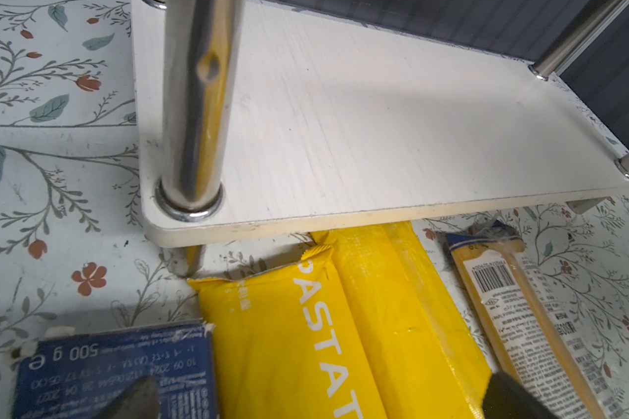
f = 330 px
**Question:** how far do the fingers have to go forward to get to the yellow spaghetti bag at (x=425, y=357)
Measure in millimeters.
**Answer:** roughly 74 mm

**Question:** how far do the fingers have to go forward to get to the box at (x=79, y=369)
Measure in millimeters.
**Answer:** roughly 26 mm

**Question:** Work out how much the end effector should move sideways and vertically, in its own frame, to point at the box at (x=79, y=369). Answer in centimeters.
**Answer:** left 9.5 cm, down 2.6 cm

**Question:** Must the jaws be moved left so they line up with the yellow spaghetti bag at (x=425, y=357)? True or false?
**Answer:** false

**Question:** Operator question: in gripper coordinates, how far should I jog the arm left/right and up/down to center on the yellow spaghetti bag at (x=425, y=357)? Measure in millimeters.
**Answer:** right 61 mm, down 78 mm

